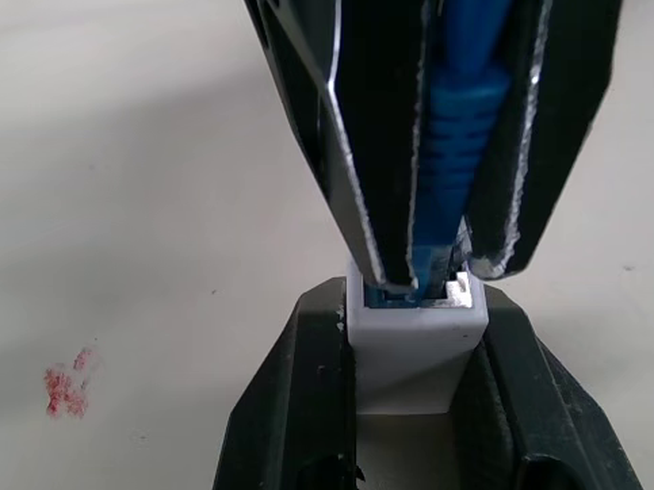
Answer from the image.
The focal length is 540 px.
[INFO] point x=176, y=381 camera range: 4 inches
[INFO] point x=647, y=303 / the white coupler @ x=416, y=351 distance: 2 inches
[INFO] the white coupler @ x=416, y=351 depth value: 3 inches
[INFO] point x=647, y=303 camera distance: 4 inches
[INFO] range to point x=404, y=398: 3 inches
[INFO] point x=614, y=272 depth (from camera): 4 inches
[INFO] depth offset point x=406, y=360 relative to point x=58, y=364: -1 inch
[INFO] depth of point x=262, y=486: 2 inches
